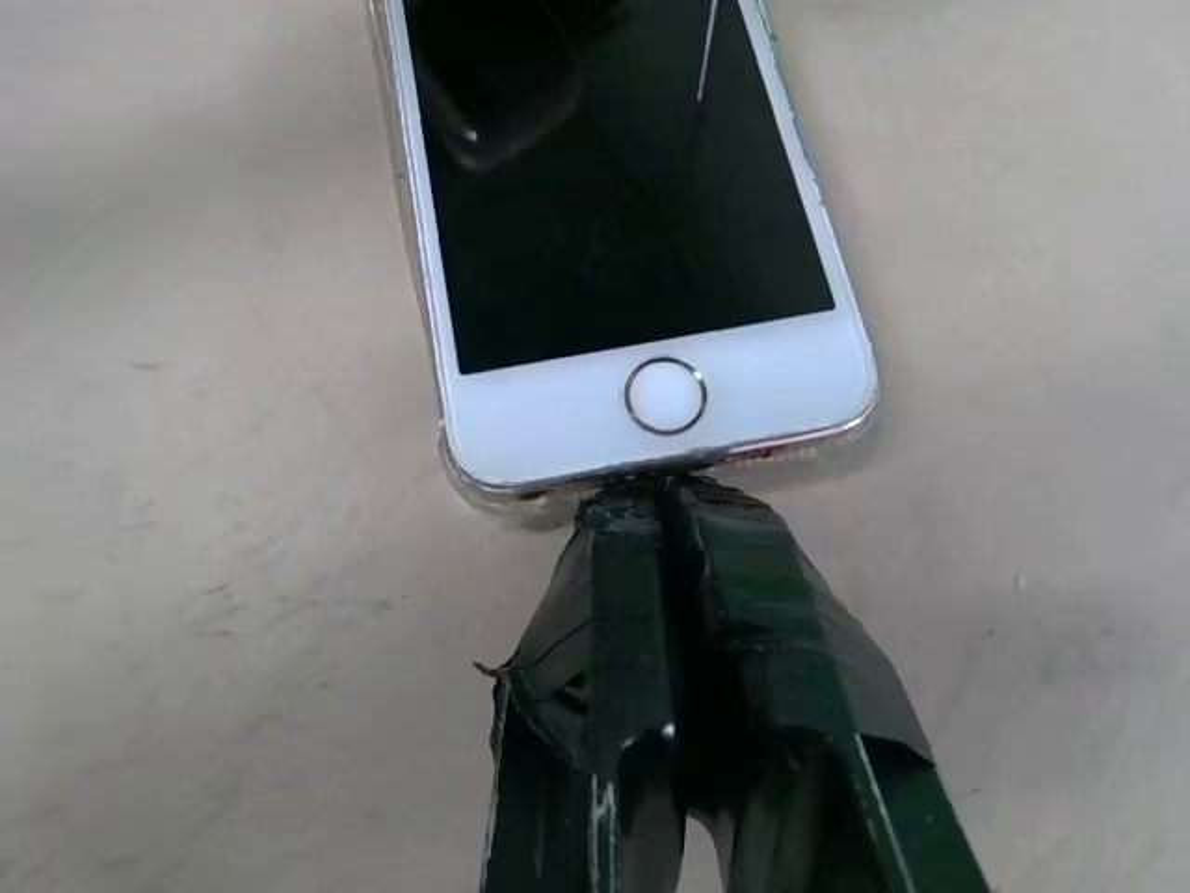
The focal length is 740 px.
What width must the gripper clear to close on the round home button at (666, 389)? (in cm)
1.1 cm.
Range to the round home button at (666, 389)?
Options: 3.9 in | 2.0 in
3.9 in
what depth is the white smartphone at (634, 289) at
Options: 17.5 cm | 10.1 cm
10.1 cm
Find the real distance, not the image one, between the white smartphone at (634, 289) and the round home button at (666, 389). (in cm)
1.5 cm.
